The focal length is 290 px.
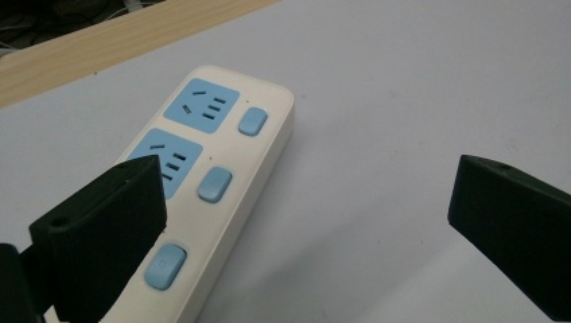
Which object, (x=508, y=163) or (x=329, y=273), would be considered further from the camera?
(x=508, y=163)

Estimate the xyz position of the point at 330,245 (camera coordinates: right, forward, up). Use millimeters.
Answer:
(24, 156, -45)

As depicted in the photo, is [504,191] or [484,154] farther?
[484,154]

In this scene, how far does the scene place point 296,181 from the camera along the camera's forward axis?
176 mm

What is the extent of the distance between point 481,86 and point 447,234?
0.123 meters

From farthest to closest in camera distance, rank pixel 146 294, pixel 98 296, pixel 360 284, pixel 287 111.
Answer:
1. pixel 287 111
2. pixel 360 284
3. pixel 146 294
4. pixel 98 296

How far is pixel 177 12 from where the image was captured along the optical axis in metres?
0.298

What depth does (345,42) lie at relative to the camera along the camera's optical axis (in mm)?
241

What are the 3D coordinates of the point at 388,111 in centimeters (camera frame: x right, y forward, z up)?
(7.1, 20.2, 3.5)

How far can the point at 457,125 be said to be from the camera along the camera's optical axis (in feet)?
0.640

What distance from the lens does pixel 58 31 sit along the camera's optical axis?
1.333 meters

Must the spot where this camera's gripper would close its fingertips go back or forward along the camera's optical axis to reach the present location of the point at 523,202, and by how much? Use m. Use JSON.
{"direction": "back", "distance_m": 0.042}

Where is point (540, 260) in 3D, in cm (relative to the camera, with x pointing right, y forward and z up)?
(5.9, 6.7, -2.3)

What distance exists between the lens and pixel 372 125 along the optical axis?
196 mm

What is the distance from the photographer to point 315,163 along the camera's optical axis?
0.182 m

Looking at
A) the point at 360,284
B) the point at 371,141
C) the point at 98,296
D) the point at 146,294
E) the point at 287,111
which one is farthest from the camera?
the point at 371,141

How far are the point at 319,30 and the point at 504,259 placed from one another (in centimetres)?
22.3

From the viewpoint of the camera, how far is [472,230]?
0.085 meters

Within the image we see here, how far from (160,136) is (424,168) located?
155 millimetres

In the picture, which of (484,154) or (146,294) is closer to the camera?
(146,294)

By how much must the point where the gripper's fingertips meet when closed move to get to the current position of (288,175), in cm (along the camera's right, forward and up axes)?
(-0.8, 6.6, -0.6)

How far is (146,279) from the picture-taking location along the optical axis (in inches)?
4.71

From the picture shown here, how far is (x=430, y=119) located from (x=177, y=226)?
17.2cm

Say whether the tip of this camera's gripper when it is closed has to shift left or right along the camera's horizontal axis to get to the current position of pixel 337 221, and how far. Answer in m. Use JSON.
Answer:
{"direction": "right", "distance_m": 0.019}

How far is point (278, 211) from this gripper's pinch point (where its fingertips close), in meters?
0.062

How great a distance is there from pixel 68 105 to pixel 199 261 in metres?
0.170

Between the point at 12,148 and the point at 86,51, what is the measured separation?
4.96 inches
